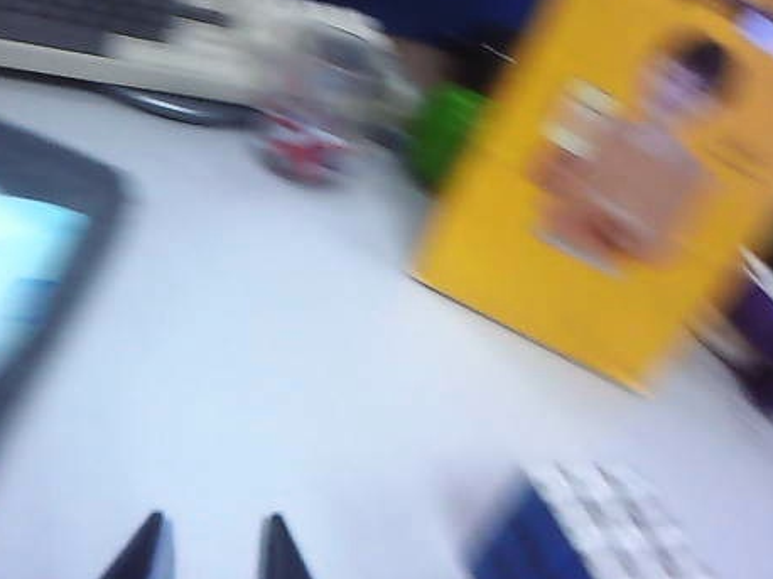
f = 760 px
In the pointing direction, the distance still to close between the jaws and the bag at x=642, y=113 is 12.2 inches.
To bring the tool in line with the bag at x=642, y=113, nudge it right.
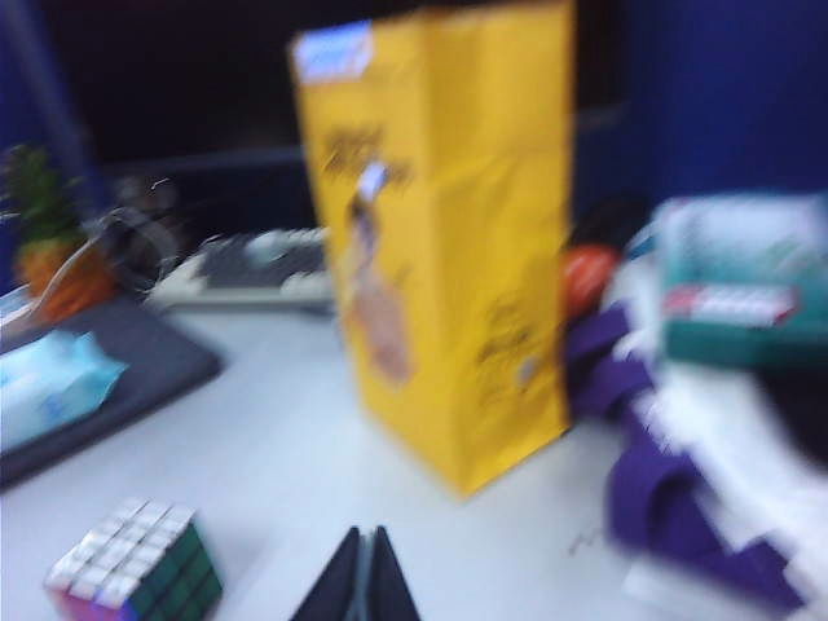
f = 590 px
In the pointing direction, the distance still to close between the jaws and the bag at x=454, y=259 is 9.1 inches.
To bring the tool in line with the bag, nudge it right.
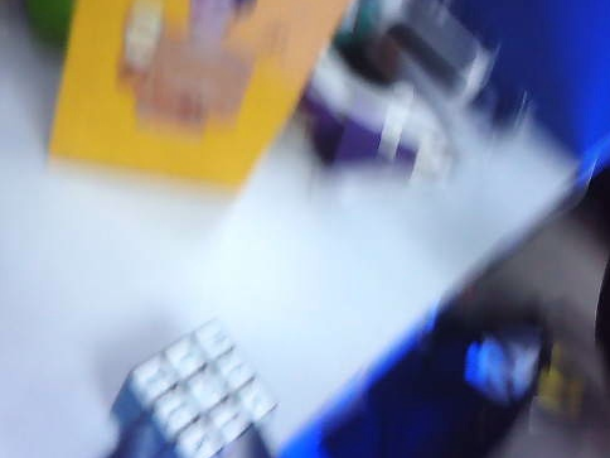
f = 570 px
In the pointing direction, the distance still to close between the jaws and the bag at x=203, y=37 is 11.3 inches.
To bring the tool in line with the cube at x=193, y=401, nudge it left.
